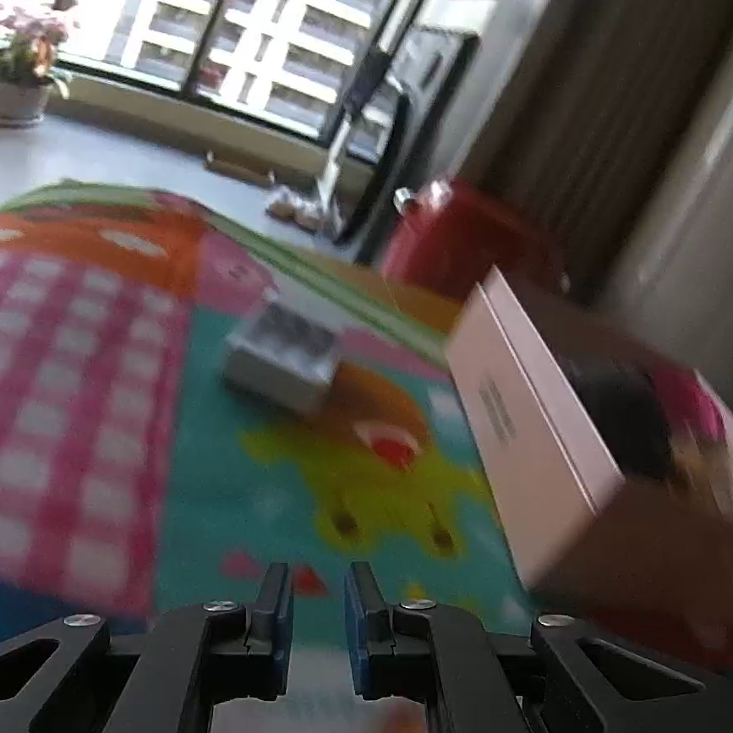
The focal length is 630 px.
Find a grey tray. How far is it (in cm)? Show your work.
Position in the image: (283, 361)
Endpoints: (231, 333), (334, 378)
Size in pixels = √((334 - 231)² + (378 - 333)²) = 112 px
Actual size ≈ 5.2 cm
Distance from the camera = focal length · actual size / size in pixels = 630 · 5.2 / 112 = 29.2 cm
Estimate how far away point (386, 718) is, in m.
0.177
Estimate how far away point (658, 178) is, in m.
0.909
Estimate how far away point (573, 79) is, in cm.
89.0
